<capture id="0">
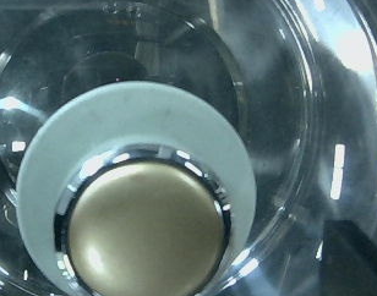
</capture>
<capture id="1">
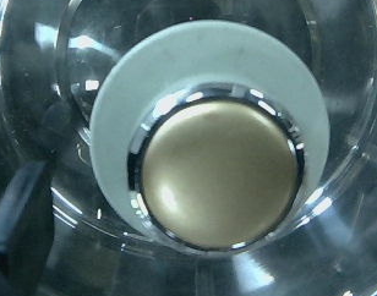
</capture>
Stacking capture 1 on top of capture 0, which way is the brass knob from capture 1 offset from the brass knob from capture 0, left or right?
Right.
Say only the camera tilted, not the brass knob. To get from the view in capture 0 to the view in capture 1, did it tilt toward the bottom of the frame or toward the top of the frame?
Toward the bottom of the frame.
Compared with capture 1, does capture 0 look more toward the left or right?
Right.
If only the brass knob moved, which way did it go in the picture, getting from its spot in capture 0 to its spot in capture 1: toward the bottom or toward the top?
Toward the top.
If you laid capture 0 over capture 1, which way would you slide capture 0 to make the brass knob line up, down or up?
Up.
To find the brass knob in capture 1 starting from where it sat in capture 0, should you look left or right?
Right.
